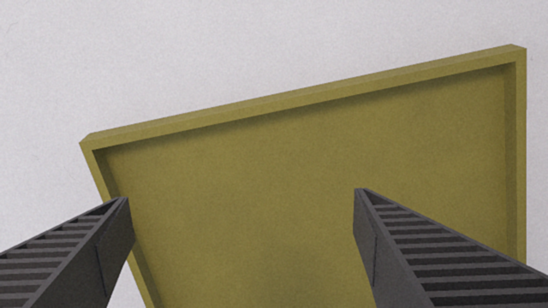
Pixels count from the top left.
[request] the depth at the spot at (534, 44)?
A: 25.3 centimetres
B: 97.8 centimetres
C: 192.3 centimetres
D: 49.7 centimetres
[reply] A
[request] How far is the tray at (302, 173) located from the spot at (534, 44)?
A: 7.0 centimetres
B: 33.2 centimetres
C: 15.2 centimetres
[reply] C
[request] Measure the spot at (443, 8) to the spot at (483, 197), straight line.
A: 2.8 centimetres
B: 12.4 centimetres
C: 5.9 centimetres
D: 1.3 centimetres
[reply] B
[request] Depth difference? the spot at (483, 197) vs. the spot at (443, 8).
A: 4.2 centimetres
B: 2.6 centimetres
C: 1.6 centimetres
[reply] A
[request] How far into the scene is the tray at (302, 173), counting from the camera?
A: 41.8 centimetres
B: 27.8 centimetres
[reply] B
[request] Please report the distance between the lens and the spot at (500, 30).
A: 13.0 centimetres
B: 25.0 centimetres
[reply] B
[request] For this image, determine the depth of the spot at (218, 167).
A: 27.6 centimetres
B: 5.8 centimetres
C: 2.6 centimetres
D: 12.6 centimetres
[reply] A
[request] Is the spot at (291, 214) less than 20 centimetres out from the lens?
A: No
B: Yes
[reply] A
